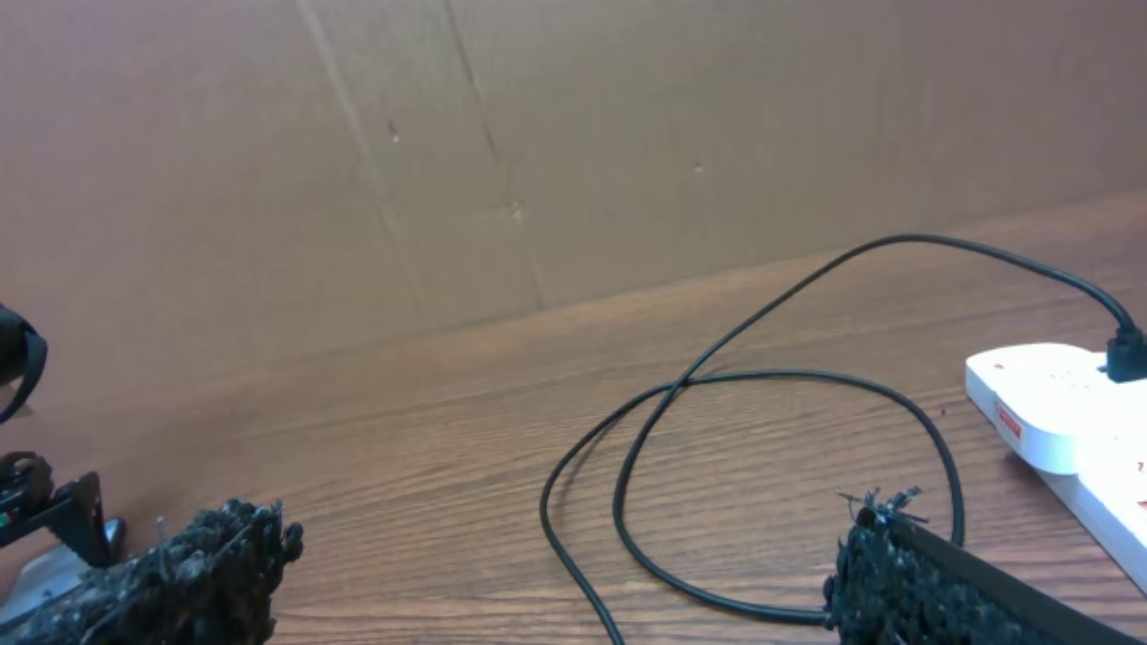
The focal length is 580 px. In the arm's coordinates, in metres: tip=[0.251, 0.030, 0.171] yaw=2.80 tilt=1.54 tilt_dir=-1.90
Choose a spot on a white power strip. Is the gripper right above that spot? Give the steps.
White power strip: pixel (1069, 414)
Going straight down, the gripper lands: below the picture
Error right in the picture ≈ 0.196 m
Error up in the picture ≈ 0.147 m
Picture right, in the arm's axes = (cos(yaw), sin(yaw)) = (cos(2.80), sin(2.80)) = (-0.942, 0.335)
Picture up, in the arm's axes = (-sin(yaw), cos(yaw)) = (-0.335, -0.942)
Move = error right × picture right + error up × picture up = 0.196 × (-0.942, 0.335) + 0.147 × (-0.335, -0.942) = (-0.234, -0.073) m
Goal = tip + move = (0.251, 0.030) + (-0.234, -0.073) = (0.017, -0.043) m
Length of the move = √((-0.234)² + (-0.073)²) = 0.245 m
Lined up (within 0.02 m)? 0.245 ≥ 0.02, so no
